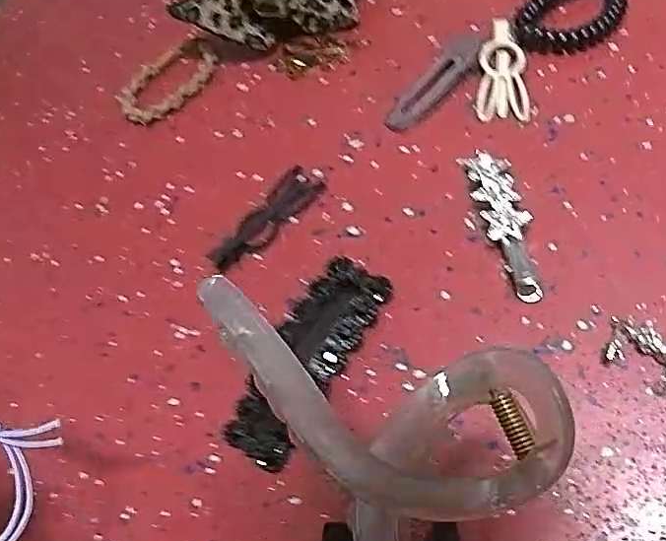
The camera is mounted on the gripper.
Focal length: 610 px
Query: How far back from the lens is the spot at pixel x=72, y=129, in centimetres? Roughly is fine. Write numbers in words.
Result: thirty-four centimetres
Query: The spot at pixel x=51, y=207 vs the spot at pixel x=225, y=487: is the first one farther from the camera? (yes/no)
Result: yes
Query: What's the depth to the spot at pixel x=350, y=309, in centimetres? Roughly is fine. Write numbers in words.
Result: twenty-two centimetres
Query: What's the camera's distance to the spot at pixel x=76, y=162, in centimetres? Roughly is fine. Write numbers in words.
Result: thirty-three centimetres
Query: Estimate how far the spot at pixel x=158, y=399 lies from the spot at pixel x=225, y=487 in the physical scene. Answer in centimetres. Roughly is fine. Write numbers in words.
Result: five centimetres
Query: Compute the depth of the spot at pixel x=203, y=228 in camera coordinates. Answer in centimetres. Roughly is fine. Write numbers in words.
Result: twenty-seven centimetres
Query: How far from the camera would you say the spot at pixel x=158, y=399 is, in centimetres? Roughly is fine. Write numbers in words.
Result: twenty-four centimetres
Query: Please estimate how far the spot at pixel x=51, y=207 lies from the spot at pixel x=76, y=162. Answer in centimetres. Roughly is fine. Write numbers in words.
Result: three centimetres
